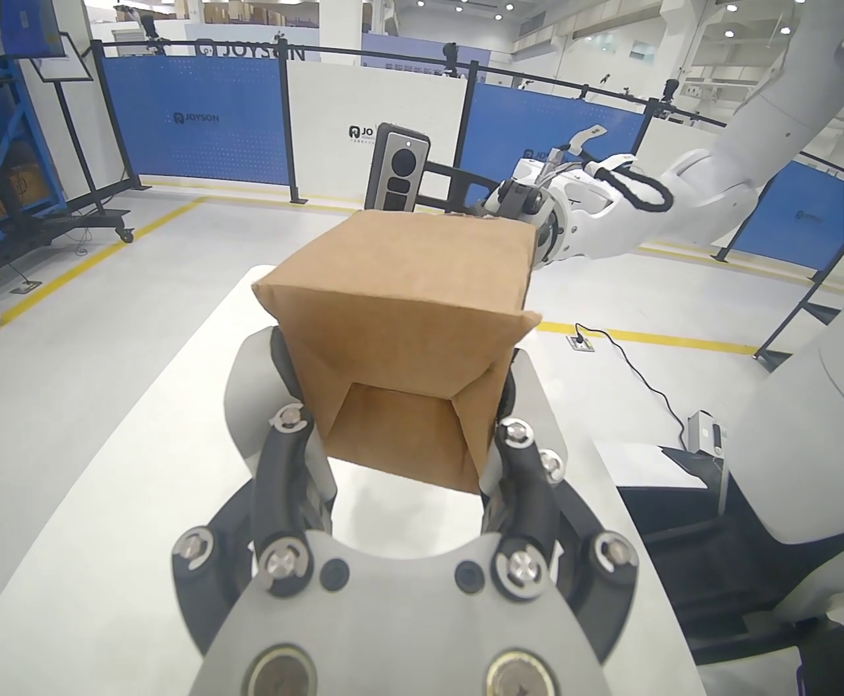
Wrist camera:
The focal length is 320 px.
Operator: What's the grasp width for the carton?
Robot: 7.4 centimetres
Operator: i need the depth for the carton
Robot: 8.6 centimetres
